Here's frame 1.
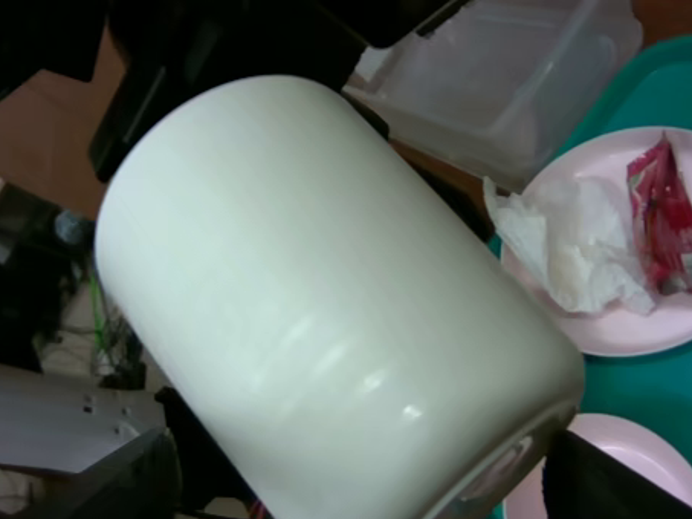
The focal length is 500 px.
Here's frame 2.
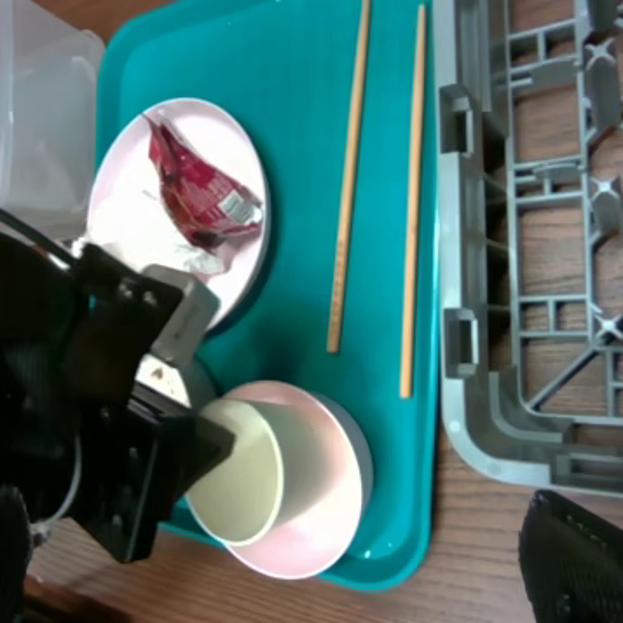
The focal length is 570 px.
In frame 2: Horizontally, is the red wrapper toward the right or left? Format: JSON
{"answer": "left"}

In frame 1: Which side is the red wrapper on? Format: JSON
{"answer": "right"}

